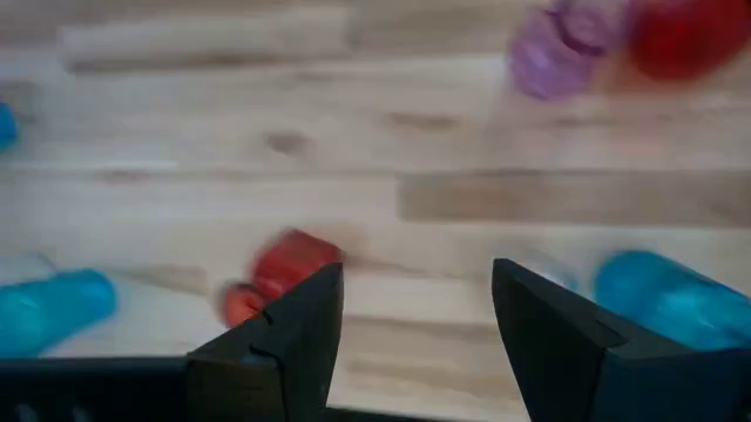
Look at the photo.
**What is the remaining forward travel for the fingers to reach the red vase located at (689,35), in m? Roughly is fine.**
About 0.16 m along the axis.

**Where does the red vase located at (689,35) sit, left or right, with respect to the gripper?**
Right, judging by the image.

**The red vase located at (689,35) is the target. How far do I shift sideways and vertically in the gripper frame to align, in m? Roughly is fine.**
You'd move 0.18 m to the right and 0.08 m up.

